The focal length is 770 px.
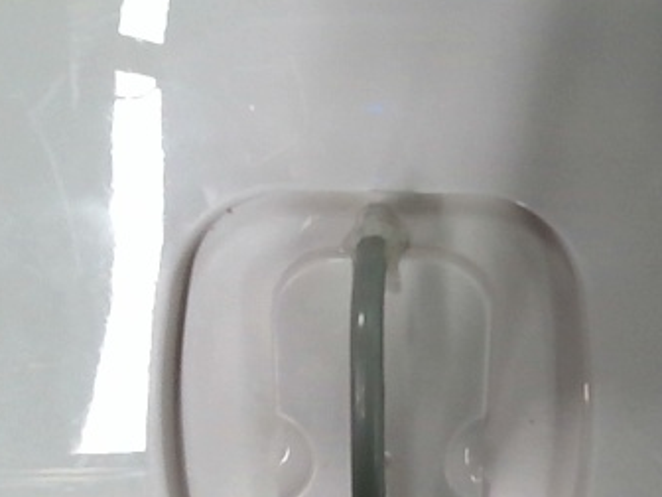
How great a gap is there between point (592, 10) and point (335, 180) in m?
0.08

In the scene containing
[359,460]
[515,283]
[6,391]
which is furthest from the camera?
[6,391]

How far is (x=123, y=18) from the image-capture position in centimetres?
20.3

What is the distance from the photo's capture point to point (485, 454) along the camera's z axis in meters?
0.21

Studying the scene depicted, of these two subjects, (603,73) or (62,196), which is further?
(62,196)

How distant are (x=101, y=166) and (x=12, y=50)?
1.39 inches

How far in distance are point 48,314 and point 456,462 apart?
0.12m

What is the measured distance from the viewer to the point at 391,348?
0.21 metres

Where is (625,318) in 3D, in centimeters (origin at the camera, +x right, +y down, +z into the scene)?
(8.1, 1.9, 20.2)

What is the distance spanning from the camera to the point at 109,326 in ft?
0.72

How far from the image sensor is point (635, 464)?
0.21 m

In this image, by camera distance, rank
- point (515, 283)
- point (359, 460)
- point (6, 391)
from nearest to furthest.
point (359, 460)
point (515, 283)
point (6, 391)

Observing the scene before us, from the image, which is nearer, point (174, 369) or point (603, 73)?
point (603, 73)

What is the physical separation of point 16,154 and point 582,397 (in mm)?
167

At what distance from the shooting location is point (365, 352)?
0.586 feet

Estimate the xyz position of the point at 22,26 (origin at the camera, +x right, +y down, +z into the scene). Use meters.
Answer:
(-0.077, -0.056, 0.205)

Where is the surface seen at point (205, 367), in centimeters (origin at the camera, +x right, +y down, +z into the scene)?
(-3.5, 3.4, 22.1)

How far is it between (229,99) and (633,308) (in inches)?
4.79

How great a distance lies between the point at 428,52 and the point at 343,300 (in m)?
0.07

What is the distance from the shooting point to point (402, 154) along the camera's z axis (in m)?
0.20

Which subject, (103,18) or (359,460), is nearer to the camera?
(359,460)

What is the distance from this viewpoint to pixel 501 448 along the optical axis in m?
0.21

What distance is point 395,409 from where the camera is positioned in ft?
0.69
